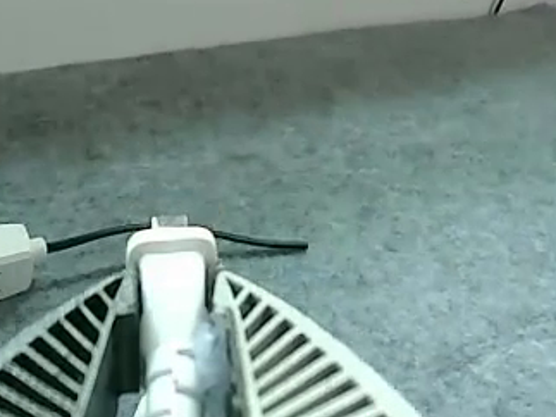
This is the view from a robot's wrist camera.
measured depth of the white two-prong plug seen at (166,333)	119 mm.
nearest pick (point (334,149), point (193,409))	Point (193,409).
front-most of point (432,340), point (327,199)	Point (432,340).
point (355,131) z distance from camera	494 mm.
